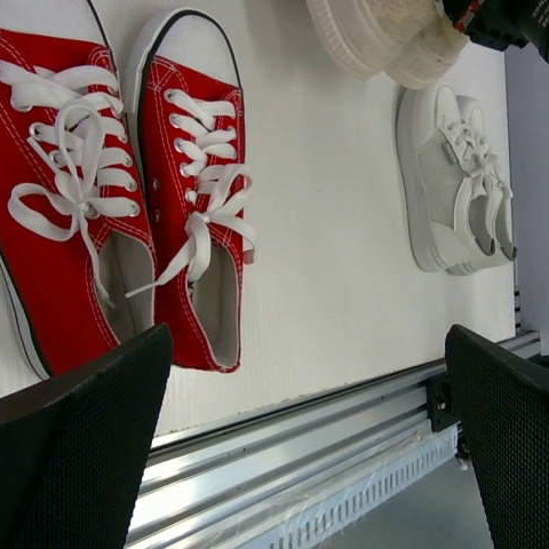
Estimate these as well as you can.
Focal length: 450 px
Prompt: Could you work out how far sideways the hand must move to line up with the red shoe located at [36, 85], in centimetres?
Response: Left 13.8 cm

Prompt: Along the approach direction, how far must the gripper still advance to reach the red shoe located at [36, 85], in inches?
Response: 5.4 in

